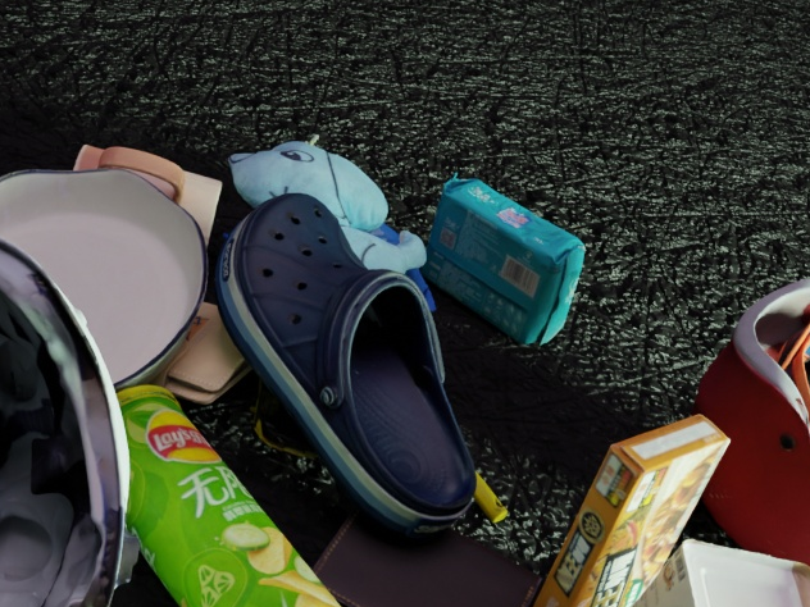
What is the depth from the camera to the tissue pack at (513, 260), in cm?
94.4
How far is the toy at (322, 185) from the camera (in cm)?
88.1
